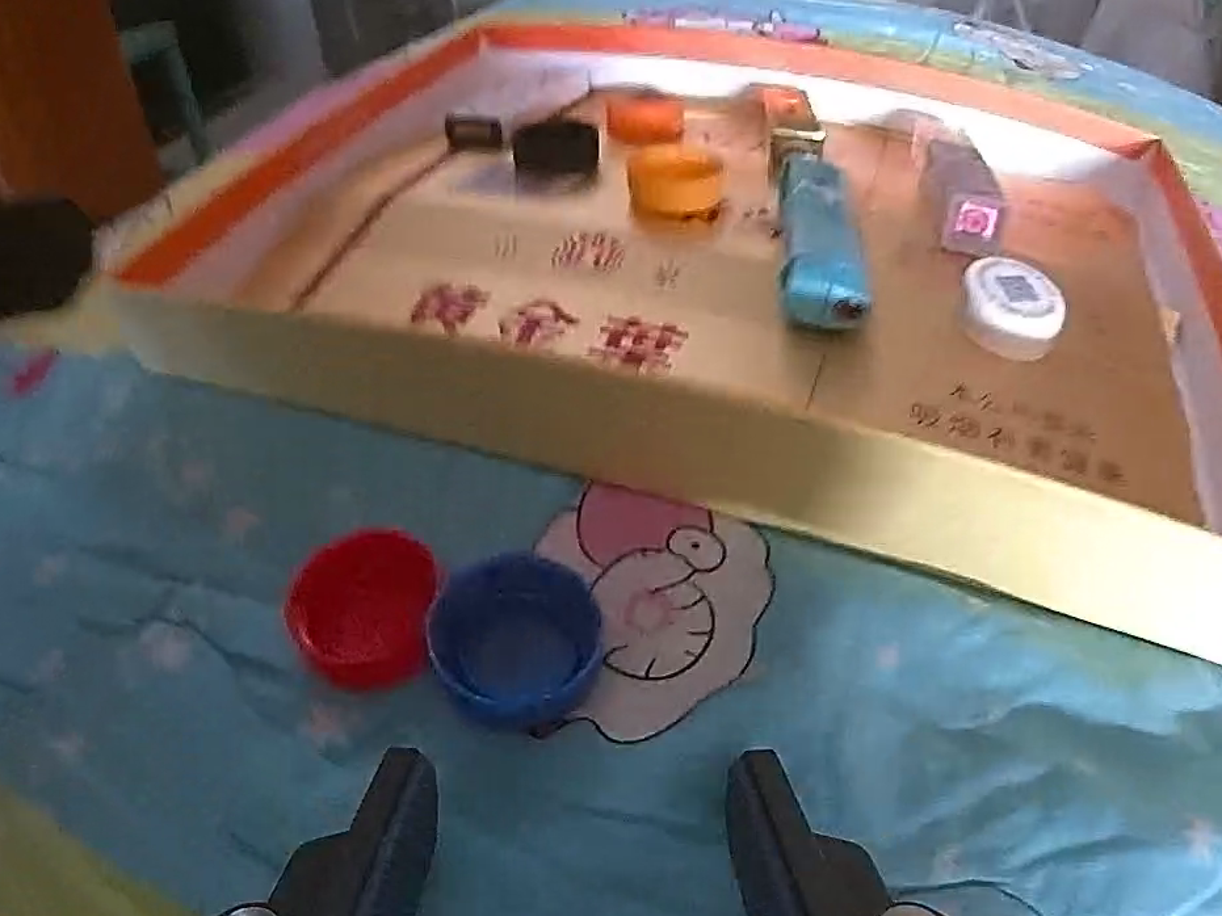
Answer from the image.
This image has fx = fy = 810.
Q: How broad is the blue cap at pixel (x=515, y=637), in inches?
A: It measures about 1.2 inches.
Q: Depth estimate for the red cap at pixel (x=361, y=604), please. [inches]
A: Maybe 5.9 inches.
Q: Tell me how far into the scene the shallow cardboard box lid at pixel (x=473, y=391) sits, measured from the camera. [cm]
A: The depth is 16.6 centimetres.
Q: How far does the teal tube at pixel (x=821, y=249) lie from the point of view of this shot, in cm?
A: Roughly 19.2 centimetres from the viewpoint.
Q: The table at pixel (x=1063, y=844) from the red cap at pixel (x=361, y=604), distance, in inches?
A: I get 5.3 inches.
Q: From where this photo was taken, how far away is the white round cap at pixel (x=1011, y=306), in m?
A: Maybe 0.180 metres.
